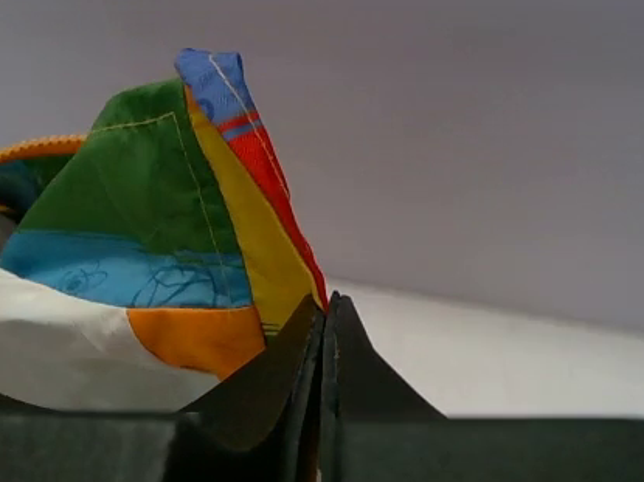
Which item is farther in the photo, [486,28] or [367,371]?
[486,28]

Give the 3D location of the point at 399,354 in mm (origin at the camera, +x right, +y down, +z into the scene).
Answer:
(85, 123, 657)

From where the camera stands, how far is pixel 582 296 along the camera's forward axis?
0.663 m

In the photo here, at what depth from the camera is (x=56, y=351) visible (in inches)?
6.92

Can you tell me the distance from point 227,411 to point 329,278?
68.1 cm

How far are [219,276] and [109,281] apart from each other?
0.118ft

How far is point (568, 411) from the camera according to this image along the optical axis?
0.587 m

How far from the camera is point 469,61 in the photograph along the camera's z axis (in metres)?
0.508

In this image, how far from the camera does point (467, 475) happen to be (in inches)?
1.24

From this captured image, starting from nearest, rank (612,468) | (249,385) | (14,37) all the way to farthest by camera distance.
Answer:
(612,468), (249,385), (14,37)

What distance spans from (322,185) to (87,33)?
10.92 inches

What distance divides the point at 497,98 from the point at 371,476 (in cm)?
53.4

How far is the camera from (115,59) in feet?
2.040

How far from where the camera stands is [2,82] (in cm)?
69.7

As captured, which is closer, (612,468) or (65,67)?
(612,468)

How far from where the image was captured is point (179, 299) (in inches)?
6.39

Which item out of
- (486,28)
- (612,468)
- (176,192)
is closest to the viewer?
(612,468)

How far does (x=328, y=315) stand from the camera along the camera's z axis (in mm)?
128

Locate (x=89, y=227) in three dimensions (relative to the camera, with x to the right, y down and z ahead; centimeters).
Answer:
(-6.9, -0.4, 18.4)

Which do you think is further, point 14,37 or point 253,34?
point 14,37

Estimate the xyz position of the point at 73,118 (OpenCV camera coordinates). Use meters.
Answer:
(-0.281, -0.139, 0.703)

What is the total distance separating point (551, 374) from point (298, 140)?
35.7 centimetres

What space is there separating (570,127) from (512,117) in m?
0.051
